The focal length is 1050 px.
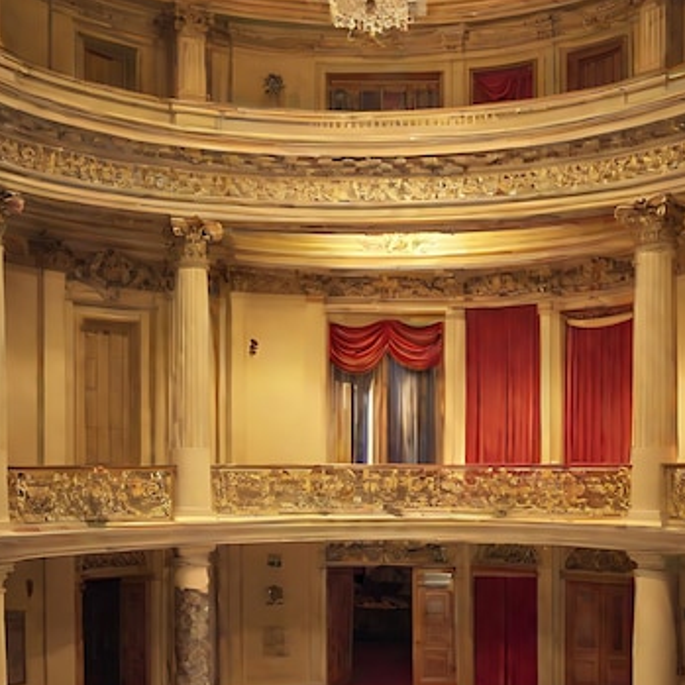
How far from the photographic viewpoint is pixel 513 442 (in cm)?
1630

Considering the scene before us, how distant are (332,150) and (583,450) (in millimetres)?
5800

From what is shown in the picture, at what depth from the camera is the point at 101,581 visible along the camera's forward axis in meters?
16.6

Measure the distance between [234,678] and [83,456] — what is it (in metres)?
4.10

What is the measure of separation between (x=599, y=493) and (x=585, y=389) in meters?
2.79

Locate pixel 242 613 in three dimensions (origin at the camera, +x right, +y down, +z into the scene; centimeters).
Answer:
(-155, 419, 1606)

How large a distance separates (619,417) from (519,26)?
5.83 m

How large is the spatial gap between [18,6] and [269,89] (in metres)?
3.56

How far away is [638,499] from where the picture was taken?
499 inches

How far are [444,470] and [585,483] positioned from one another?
2026mm

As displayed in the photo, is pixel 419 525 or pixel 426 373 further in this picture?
pixel 426 373

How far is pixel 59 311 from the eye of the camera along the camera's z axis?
15.0 metres

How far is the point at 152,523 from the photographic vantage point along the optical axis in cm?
1347

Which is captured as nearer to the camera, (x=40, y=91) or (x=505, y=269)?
(x=40, y=91)

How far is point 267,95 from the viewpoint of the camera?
52.0 feet

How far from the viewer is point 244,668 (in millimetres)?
15951

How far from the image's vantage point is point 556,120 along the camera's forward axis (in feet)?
47.4

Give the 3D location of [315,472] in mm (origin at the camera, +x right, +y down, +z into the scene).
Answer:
(-380, 1810, 14569)

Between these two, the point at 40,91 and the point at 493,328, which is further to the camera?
the point at 493,328

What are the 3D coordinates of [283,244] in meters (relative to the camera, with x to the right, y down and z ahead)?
(-0.89, -1.48, 16.39)

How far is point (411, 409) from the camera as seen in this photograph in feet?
56.3
